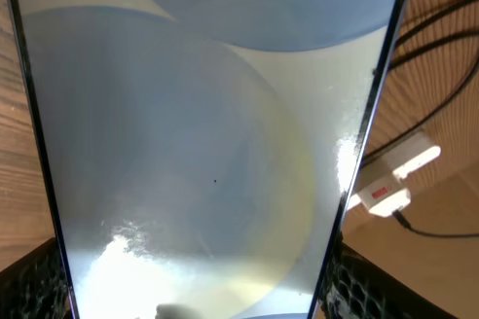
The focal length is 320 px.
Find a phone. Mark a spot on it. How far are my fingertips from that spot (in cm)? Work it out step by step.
Where the fingertips would meet: at (198, 256), depth ≈ 9.5 cm
Phone: at (203, 70), depth ≈ 6.6 cm
Ahead = object depth - fingertip depth = 6.6 - 9.5 = -2.9 cm
Right of the fingertips ≈ 0.2 cm
Down from the fingertips ≈ -4.9 cm
Total distance = √(ahead² + right² + down²) = √((-2.9)² + 0.2² + (-4.9)²) = 5.7 cm
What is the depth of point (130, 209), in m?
0.079
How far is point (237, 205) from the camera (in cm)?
7.9
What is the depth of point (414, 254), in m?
0.690
